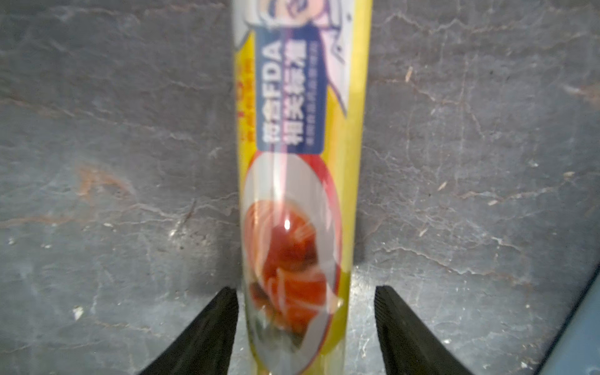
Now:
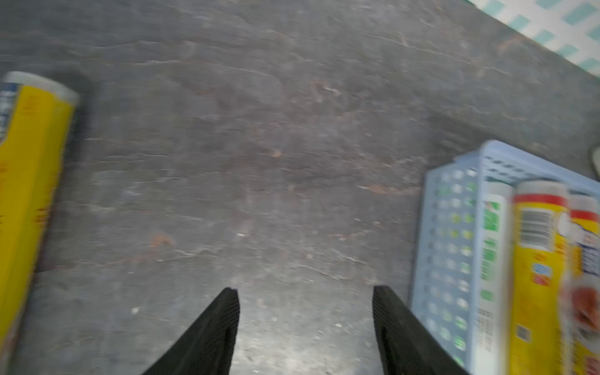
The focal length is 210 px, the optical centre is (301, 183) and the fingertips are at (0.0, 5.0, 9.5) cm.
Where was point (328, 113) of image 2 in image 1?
out of view
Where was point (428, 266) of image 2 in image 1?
out of view
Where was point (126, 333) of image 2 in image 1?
[68, 347]
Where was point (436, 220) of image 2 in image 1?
out of view
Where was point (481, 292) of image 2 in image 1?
out of view
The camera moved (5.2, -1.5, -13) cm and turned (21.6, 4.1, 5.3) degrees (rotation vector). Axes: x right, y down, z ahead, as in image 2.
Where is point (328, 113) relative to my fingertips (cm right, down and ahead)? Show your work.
Match in image 1: out of view, so can't triangulate
Estimated depth ≈ 26.1 cm
Right of the camera ≈ 3.3 cm
Down from the camera ≈ -8.1 cm
Offset = (right, down, depth) − fingertips = (3.3, -8.1, 26.1) − (0.0, 5.0, 9.5) = (3.3, -13.1, 16.6) cm
Is that point where the fingertips would close? no
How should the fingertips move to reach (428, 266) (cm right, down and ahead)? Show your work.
Match in image 1: out of view, so can't triangulate
Estimated depth ≈ 23.1 cm
Right of the camera ≈ 14.0 cm
Down from the camera ≈ 8.6 cm
Offset = (right, down, depth) − fingertips = (14.0, 8.6, 23.1) − (0.0, 5.0, 9.5) = (14.0, 3.6, 13.6) cm
Is that point where the fingertips would close? no
